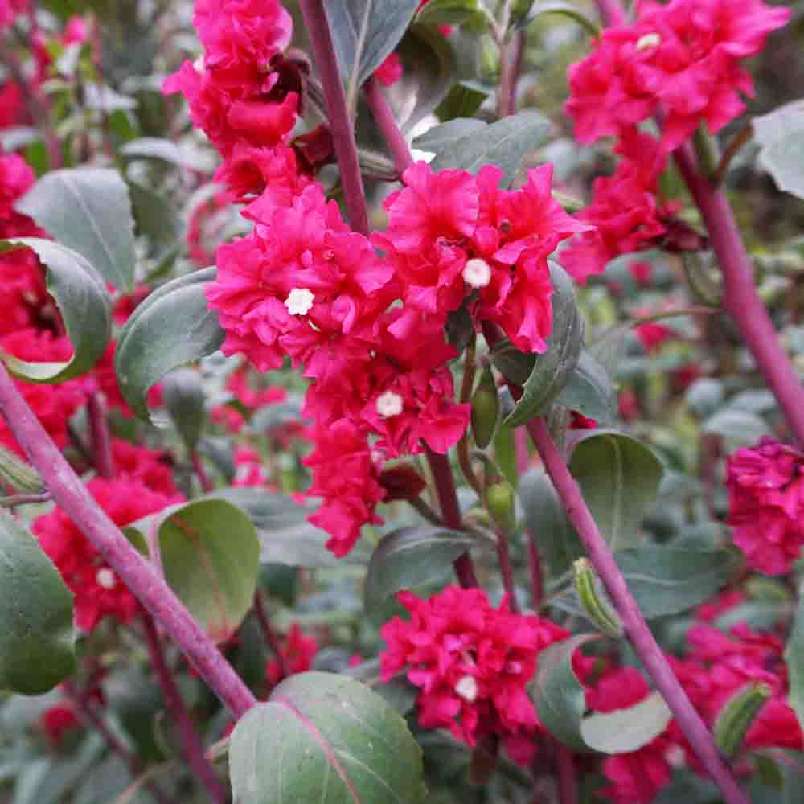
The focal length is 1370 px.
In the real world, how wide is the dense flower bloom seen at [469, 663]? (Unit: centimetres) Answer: 3.8 cm
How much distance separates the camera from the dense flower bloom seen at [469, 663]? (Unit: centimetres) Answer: 27.4 cm
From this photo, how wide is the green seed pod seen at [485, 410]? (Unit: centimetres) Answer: 0.5 cm
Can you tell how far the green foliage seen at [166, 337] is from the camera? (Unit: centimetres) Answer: 25.0 cm
